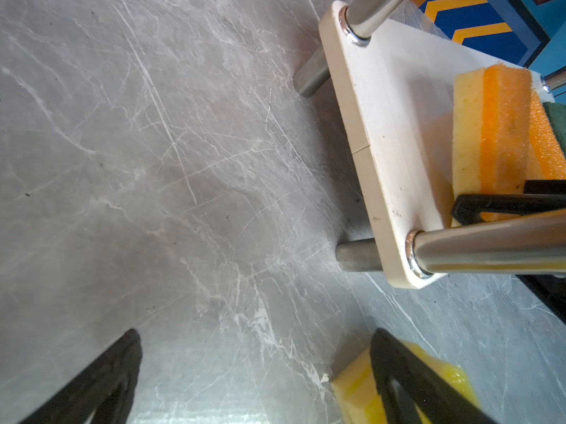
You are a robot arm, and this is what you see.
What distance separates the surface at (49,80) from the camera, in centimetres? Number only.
12.7
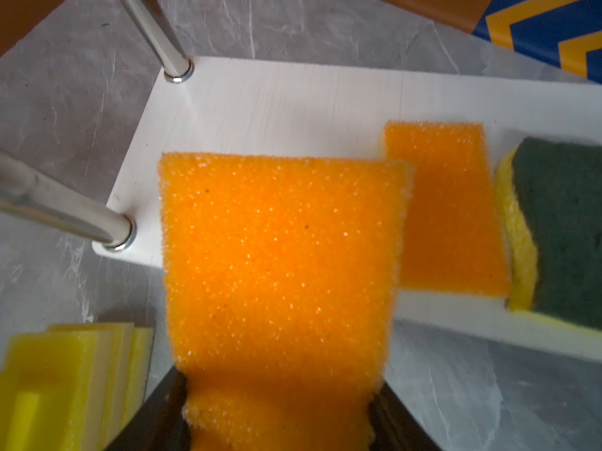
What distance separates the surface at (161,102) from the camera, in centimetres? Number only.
23.2
